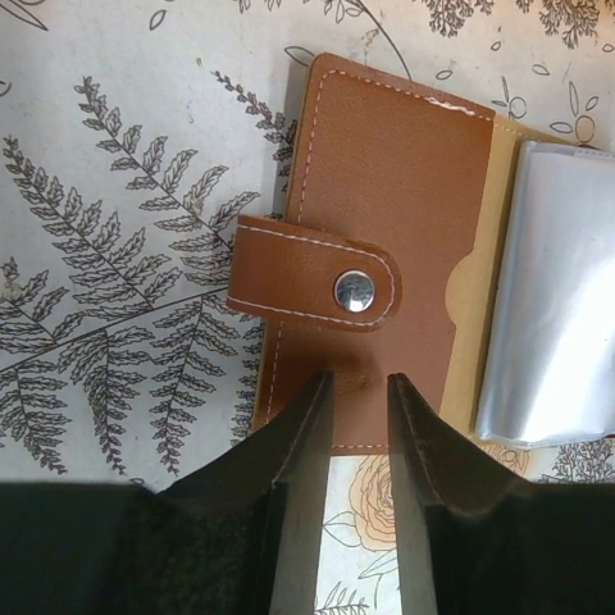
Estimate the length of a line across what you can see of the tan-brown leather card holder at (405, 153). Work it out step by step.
Physical size ≈ 8.5 cm
Edges: (335, 389), (428, 87)
Size in the image = √((428 - 335)² + (389 - 87)²) = 316 px
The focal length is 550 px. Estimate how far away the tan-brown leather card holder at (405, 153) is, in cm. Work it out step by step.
Depth = focal length · physical size / size in the image = 550 · 8.5 / 316 = 14.8 cm
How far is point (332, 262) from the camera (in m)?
0.125
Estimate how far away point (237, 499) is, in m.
0.069
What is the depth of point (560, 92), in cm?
17.9
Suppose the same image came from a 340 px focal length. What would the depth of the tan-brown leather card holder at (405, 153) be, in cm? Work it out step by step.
Depth = focal length · physical size / size in the image = 340 · 8.5 / 316 = 9.1 cm
